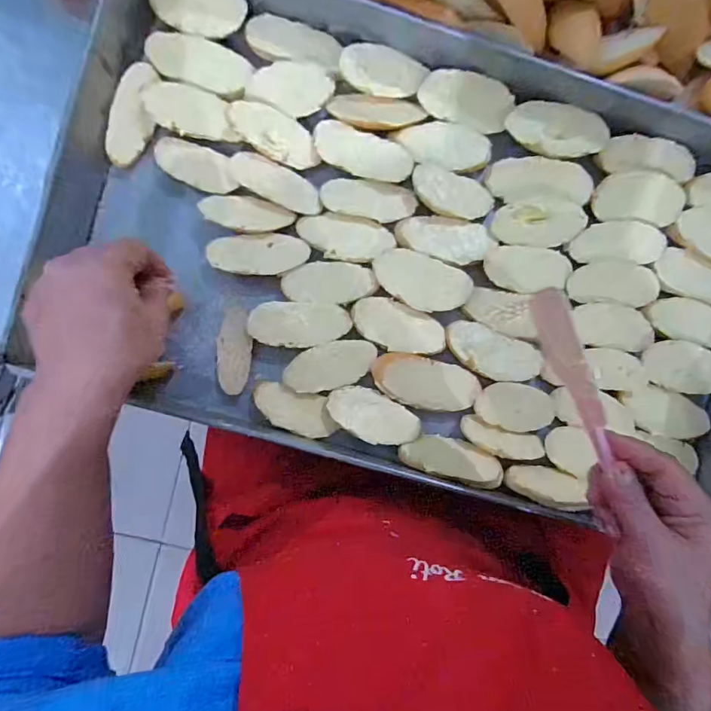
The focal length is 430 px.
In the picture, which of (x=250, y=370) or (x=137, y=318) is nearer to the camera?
(x=137, y=318)

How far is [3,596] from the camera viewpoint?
25.7cm

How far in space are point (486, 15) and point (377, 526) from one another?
1.454 feet

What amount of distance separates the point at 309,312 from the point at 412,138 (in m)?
0.180

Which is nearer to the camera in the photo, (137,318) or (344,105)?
(137,318)

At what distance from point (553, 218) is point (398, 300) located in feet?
0.525

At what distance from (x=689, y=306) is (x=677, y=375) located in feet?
0.212

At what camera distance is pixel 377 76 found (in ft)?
1.323

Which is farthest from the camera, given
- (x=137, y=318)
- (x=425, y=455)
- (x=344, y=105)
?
(x=344, y=105)

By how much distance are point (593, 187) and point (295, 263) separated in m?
0.279

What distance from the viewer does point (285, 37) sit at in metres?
0.409

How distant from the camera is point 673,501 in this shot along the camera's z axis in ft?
0.782

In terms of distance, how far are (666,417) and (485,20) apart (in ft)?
1.236

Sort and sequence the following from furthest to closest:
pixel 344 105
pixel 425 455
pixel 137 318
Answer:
pixel 344 105
pixel 425 455
pixel 137 318

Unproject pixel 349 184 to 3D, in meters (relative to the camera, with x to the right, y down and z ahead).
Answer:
(-0.003, -0.148, 0.400)

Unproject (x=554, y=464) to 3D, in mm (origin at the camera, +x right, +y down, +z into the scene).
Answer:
(185, 102, 370)

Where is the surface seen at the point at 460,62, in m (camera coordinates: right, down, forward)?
(0.094, -0.250, 0.395)

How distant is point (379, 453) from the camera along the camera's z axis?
0.376 metres

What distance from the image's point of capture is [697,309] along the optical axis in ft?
1.242

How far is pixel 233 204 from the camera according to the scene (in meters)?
0.401

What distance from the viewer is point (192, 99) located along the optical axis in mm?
402

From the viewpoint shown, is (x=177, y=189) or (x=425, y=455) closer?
(x=425, y=455)

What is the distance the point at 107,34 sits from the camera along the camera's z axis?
1.286ft
